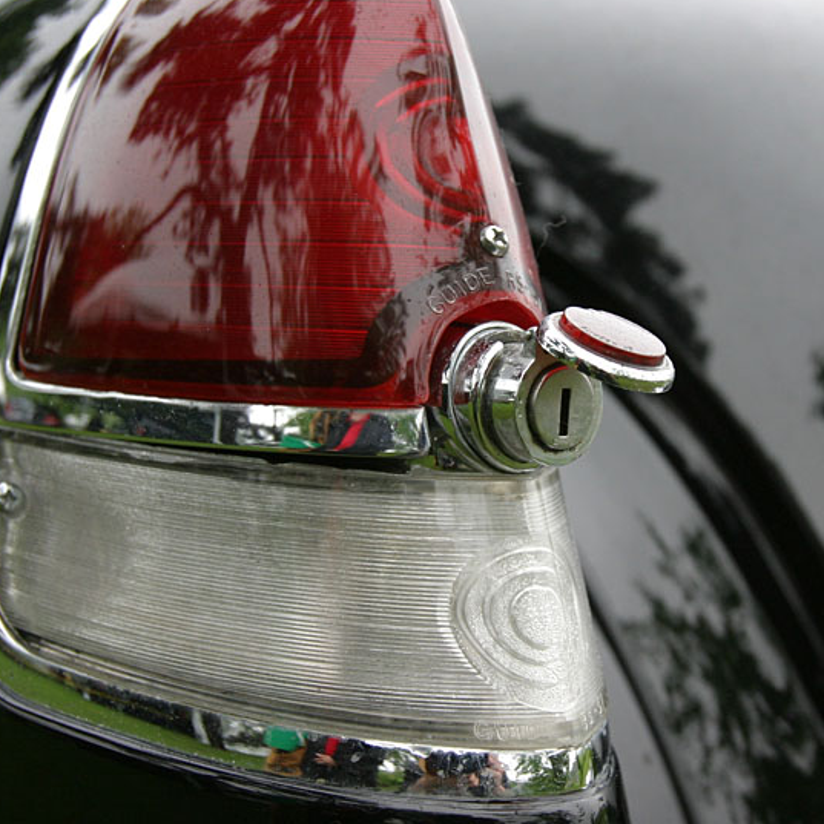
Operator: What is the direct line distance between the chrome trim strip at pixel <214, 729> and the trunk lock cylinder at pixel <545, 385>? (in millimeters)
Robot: 81 millimeters.
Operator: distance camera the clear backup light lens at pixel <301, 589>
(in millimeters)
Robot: 349 millimeters.
